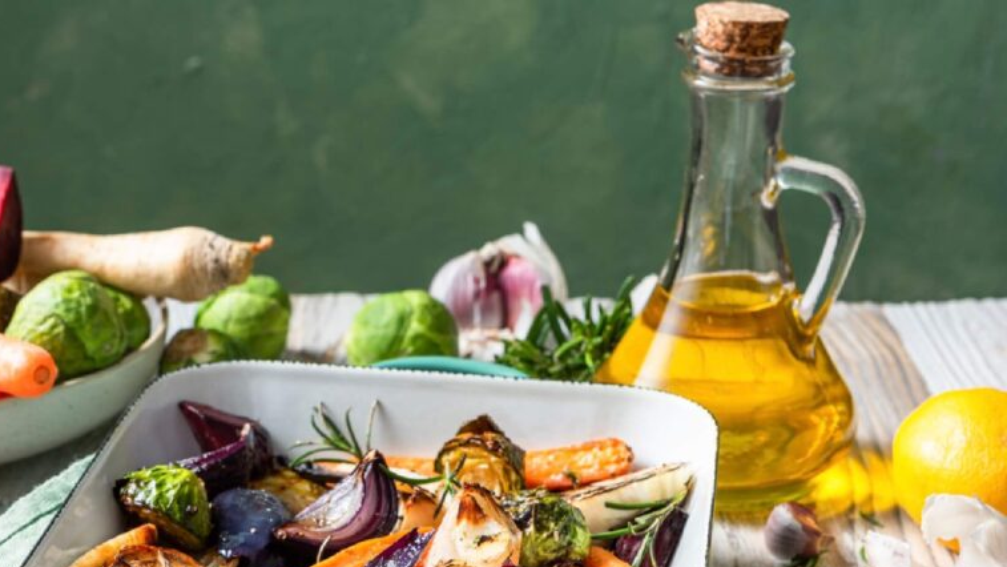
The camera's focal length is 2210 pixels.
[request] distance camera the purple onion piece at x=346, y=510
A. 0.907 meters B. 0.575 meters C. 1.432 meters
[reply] A
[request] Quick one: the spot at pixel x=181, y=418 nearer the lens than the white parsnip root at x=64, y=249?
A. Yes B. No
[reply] A
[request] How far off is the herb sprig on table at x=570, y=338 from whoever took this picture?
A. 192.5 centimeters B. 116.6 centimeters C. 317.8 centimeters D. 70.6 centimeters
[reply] B
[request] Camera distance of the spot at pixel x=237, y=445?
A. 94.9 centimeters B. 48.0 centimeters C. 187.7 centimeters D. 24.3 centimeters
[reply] A
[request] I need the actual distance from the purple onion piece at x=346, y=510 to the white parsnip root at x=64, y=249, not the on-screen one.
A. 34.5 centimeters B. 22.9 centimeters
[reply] A
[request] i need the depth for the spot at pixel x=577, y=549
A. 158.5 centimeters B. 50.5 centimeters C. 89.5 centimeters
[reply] C
